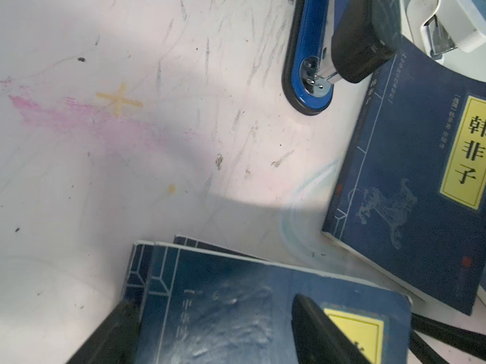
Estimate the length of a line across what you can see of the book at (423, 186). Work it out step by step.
True size ≈ 18.3 cm
Opposite edges: (393, 278), (461, 75)
Size in the image = sqrt((461 - 393)^2 + (278 - 75)^2) = 214 px
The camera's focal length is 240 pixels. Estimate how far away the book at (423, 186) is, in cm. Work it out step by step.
Distance from the camera = focal length * true size / size in the image = 240 * 18.3 / 214 = 20.5 cm
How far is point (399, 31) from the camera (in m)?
0.13
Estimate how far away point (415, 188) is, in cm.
19.3
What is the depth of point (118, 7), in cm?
13.7
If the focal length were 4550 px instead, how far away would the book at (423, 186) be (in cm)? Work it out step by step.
Distance from the camera = focal length * true size / size in the image = 4550 * 18.3 / 214 = 389.1 cm
